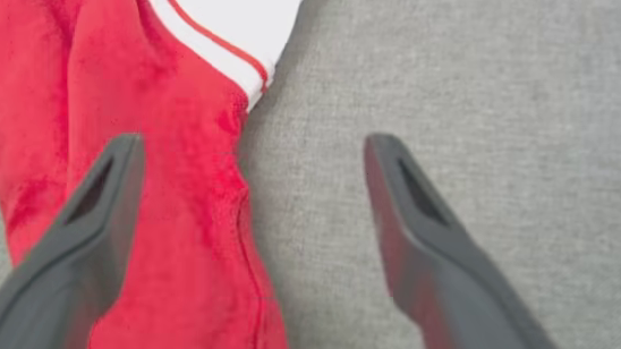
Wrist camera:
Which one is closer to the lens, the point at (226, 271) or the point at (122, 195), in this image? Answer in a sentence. I'd say the point at (122, 195).
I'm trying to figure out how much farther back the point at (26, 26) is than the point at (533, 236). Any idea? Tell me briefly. About 5.6 centimeters further away.
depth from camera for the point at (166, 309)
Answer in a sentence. It's roughly 16.7 centimeters from the lens.
